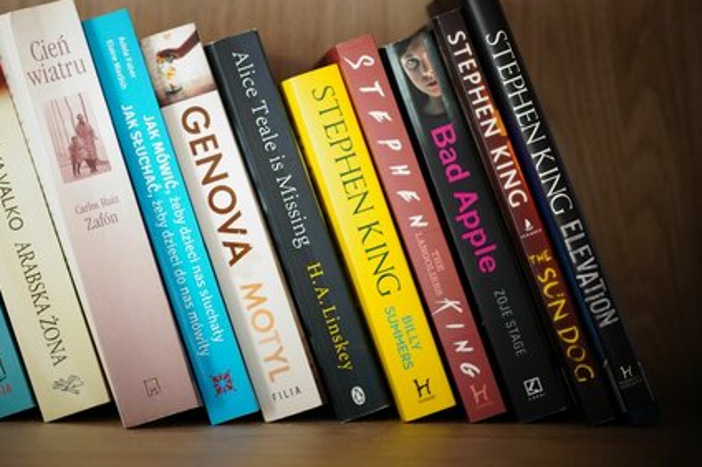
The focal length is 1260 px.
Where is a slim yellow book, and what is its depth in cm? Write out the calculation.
Pixel: (368, 240)
Edge pixels: (308, 72), (431, 413)
Span in pixels = √((431 − 308)² + (413 − 72)²) = 363 px
Physical span ≈ 17.6 cm
Distance from the camera = focal length × physical span / span in pixels = 1260 × 17.6 / 363 = 61.1 cm
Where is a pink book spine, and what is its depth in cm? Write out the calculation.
Pixel: (419, 227)
Edge pixels: (353, 38), (489, 416)
Span in pixels = √((489 − 353)² + (416 − 38)²) = 402 px
Physical span ≈ 19.5 cm
Distance from the camera = focal length × physical span / span in pixels = 1260 × 19.5 / 402 = 61.1 cm
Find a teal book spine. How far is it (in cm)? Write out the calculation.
Pixel: (169, 219)
Edge pixels: (103, 17), (232, 418)
Span in pixels = √((232 − 103)² + (418 − 17)²) = 421 px
Physical span ≈ 20.3 cm
Distance from the camera = focal length × physical span / span in pixels = 1260 × 20.3 / 421 = 60.8 cm
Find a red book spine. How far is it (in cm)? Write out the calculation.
Pixel: (522, 216)
Edge pixels: (442, 14), (605, 421)
Span in pixels = √((605 − 442)² + (421 − 14)²) = 438 px
Physical span ≈ 20.9 cm
Distance from the camera = focal length × physical span / span in pixels = 1260 × 20.9 / 438 = 60.1 cm
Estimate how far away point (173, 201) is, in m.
0.61
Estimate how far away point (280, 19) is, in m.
0.71
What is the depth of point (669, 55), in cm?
69.1
